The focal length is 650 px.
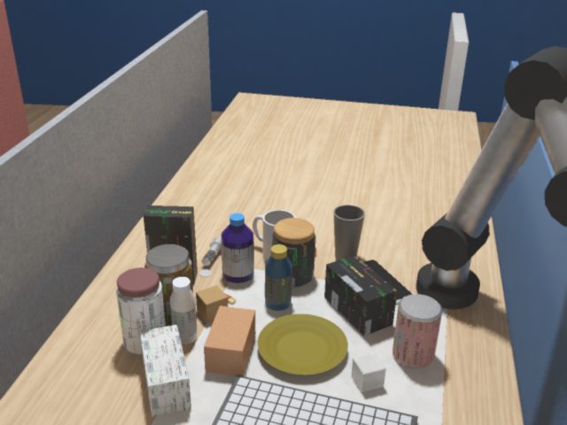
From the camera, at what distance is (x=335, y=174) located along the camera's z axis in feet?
5.838

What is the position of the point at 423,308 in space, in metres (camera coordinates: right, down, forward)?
(0.236, 0.162, 1.098)

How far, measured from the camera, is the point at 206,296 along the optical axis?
122.4 cm

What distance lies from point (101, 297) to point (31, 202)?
23.1 centimetres

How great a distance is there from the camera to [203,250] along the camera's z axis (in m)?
1.444

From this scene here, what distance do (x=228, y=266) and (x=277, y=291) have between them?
138 millimetres

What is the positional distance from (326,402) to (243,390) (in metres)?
0.135

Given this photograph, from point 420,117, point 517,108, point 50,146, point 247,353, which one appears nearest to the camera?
point 517,108

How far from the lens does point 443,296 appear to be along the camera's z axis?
1259 mm

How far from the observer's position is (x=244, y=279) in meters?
1.337

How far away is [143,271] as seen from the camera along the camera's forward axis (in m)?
1.128

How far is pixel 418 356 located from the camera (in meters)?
1.111

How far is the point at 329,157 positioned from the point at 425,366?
0.871m

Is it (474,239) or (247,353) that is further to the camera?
(474,239)

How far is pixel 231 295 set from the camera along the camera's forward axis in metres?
1.302

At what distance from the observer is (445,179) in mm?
1767

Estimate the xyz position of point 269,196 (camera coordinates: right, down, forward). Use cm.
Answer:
(-3.5, -4.2, 166.8)

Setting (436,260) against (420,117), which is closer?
(436,260)

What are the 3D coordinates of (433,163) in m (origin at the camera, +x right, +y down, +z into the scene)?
(0.426, -0.140, 1.853)

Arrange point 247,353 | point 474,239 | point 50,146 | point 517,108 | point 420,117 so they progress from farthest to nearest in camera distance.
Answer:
1. point 420,117
2. point 50,146
3. point 474,239
4. point 247,353
5. point 517,108

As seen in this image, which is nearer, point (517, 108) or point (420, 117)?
point (517, 108)

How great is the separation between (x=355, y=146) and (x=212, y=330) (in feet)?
3.206

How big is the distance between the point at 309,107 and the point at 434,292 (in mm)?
1103
